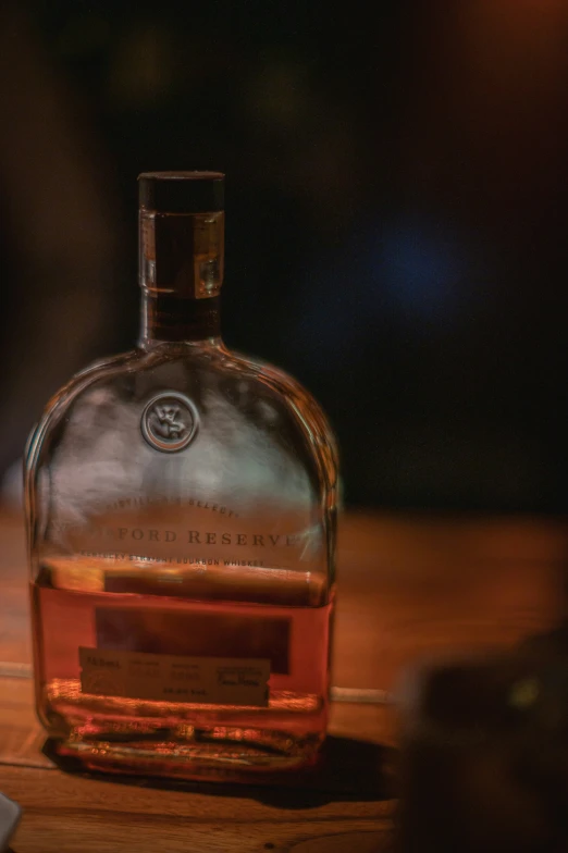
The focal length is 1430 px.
Which is bigger in real life, the bottle cap at (182, 192) or the whiskey bottle at (182, 533)?
The whiskey bottle
will need to grip the embossed logo medallion at (169, 421), how wide is it
In cm, please.
2.2 cm
Measure the width of the whiskey bottle at (182, 533) from the image. In cm, please.
12.0 cm
Please compute the straight-line distance between the embossed logo medallion at (169, 421) and the whiskey bottle at (182, 533). In cm, please.
4.4 cm
